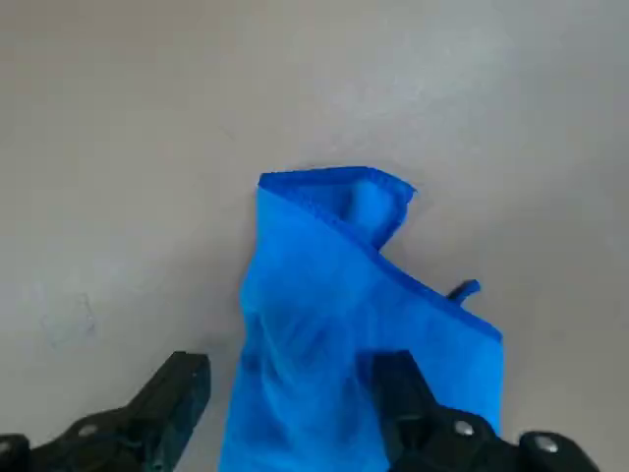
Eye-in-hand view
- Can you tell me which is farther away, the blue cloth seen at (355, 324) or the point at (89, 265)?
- The point at (89, 265)
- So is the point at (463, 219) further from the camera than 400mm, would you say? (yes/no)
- No
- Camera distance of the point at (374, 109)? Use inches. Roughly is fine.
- Approx. 7in
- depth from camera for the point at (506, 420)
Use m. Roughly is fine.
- Approx. 0.20m
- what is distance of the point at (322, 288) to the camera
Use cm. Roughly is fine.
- Approx. 16cm
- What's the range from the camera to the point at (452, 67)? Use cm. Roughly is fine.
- Approx. 19cm
